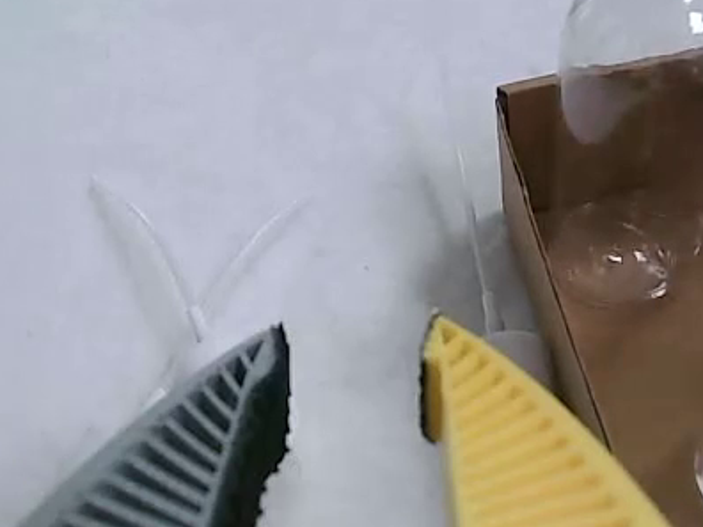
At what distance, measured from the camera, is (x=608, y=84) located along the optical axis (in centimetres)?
17.9

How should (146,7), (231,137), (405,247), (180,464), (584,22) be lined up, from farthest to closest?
(146,7) → (231,137) → (405,247) → (584,22) → (180,464)

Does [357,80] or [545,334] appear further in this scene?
[357,80]

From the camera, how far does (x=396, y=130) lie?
0.293 metres

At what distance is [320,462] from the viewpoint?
222 millimetres

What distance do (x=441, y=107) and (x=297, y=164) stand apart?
0.190 feet

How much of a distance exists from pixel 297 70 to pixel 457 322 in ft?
0.448

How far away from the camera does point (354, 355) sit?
240 mm

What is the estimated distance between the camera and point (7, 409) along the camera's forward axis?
0.814 feet

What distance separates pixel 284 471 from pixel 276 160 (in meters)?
0.118

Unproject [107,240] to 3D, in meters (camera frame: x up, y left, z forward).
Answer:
(0.008, 0.086, 0.283)

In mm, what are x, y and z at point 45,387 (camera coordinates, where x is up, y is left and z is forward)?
(-38, 95, 251)

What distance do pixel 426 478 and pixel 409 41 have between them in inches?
7.13

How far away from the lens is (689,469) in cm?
20.5

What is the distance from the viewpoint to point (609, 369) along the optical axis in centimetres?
22.4

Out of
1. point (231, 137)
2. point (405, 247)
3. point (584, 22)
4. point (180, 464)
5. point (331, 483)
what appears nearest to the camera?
point (180, 464)

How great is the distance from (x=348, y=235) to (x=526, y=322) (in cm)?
6.6

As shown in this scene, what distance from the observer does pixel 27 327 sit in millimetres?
265

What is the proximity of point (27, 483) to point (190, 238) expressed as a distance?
91 mm

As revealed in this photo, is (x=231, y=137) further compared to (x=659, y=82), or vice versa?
(x=231, y=137)

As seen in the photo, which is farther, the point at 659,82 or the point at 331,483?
the point at 331,483

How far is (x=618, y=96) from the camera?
0.181m

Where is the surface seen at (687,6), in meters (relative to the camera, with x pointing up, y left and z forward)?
(0.053, -0.070, 0.164)
